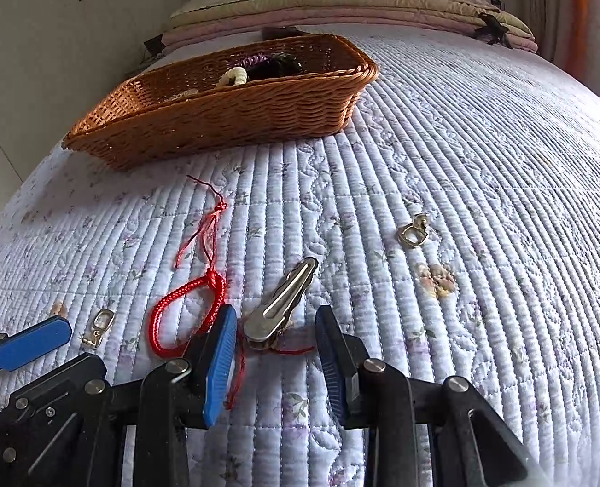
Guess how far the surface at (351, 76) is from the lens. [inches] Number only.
6.4

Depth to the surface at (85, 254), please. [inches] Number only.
6.6

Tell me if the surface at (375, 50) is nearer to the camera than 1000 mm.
yes

